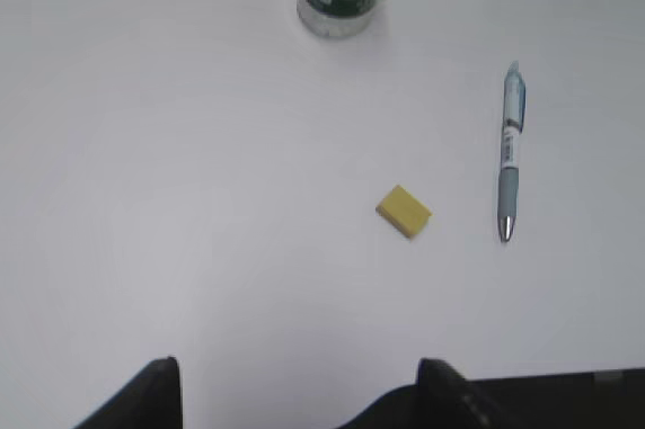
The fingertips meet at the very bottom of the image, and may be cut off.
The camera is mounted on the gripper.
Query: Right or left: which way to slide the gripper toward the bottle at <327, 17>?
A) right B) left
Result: A)
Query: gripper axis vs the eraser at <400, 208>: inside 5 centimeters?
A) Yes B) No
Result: B)
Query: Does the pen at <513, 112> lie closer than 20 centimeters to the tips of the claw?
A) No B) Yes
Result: A)
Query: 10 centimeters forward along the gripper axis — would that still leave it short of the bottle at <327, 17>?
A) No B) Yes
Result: B)
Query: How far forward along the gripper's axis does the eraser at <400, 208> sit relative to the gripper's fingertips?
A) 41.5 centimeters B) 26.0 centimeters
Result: B)
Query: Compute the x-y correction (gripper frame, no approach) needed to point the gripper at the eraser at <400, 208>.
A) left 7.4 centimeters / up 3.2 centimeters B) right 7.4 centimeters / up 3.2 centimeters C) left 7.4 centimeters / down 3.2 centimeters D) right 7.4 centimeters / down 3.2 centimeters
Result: D)
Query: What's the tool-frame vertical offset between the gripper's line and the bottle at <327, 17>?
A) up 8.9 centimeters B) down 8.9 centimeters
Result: A)
